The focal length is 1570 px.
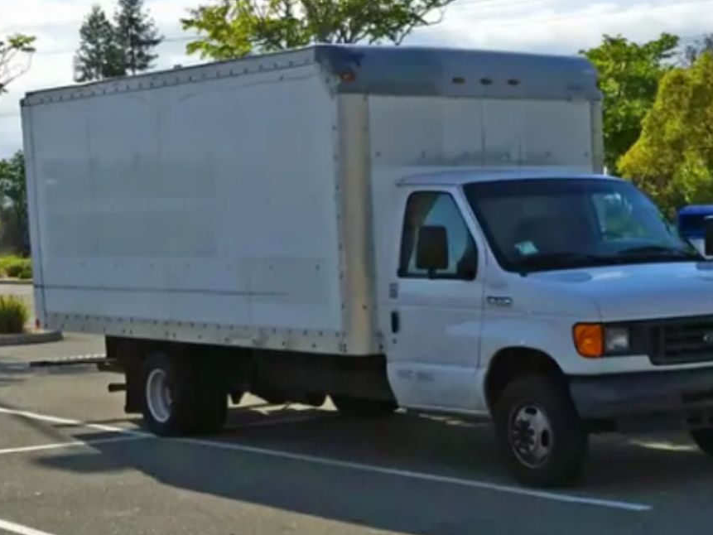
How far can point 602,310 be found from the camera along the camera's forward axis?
31.9 ft

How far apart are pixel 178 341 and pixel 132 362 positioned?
3.92 feet

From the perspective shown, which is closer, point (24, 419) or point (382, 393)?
point (382, 393)

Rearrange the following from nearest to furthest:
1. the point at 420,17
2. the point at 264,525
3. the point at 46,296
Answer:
the point at 264,525 → the point at 46,296 → the point at 420,17

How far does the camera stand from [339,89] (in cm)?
1133

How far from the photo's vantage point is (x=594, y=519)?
30.5 feet

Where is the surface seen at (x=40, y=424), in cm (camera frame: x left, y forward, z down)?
(302, 1508, 150)

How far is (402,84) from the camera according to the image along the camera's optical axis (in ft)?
37.6

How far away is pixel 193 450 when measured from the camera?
13046mm

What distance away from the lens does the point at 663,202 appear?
85.1ft

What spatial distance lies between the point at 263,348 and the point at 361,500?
7.53 ft

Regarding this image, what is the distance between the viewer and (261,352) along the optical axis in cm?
1312

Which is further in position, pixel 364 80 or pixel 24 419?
pixel 24 419

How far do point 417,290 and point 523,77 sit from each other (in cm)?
205

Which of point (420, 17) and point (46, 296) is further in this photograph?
point (420, 17)

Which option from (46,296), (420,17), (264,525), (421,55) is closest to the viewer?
(264,525)

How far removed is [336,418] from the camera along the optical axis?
14.8 metres

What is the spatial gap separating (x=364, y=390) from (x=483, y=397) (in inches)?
58.6

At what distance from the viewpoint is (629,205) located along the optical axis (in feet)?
37.1

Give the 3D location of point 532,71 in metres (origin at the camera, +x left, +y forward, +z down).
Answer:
(-1.36, 12.05, -1.51)

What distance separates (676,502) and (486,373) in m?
1.60

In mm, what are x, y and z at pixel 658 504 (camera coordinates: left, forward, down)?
(-1872, 9656, 1470)

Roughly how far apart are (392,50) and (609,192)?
1.91 m
